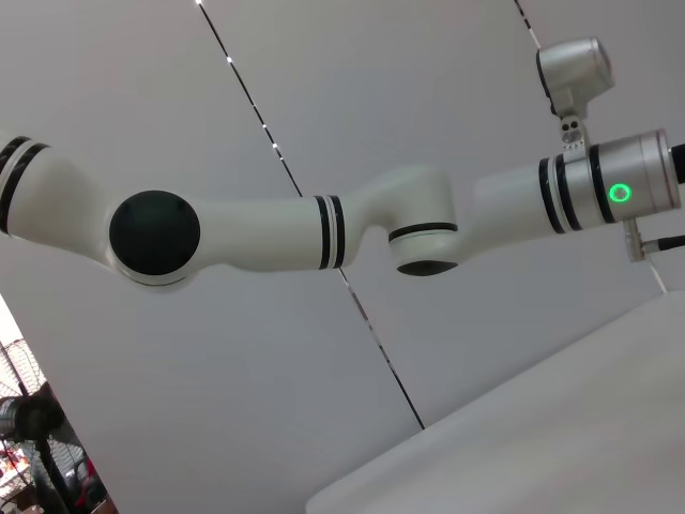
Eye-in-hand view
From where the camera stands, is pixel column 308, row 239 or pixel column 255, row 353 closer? Pixel column 308, row 239, by the look of it.
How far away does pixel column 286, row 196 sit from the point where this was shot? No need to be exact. Looks like 0.89 meters.
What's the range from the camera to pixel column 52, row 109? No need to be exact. About 0.85 meters from the camera.
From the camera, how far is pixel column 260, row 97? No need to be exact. About 0.89 meters.
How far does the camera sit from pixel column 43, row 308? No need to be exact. Estimated at 0.85 meters.
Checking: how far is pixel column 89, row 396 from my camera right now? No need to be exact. It's roughly 0.85 meters from the lens.
